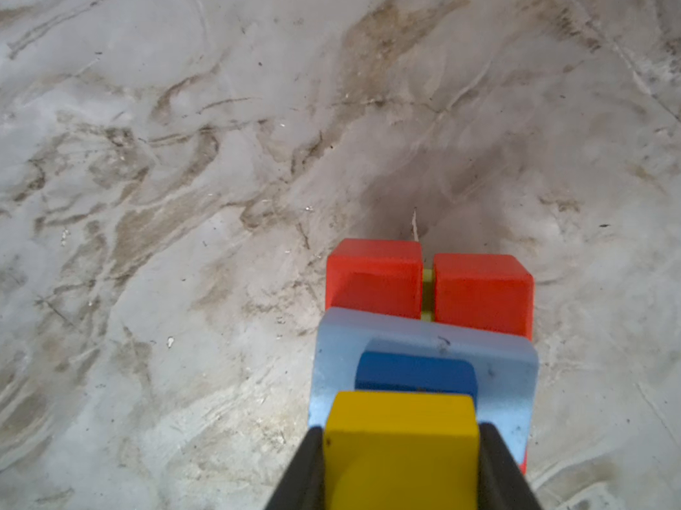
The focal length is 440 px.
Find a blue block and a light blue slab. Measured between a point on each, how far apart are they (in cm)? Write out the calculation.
Blue block: at (387, 371), depth: about 11.3 cm
Light blue slab: at (503, 357), depth: about 11.6 cm
Difference across the image: about 3.1 cm
Depth difference = 11.6 - 11.3 = 0.3 cm
Straight-line distance = sqrt(difference across the image^2 + depth difference^2) = sqrt(3.1^2 + 0.3^2) = 3.1 cm
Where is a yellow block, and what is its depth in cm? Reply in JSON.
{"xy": [399, 438], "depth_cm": 8.4}
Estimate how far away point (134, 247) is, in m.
0.180
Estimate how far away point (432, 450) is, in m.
0.084
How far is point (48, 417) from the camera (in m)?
0.188
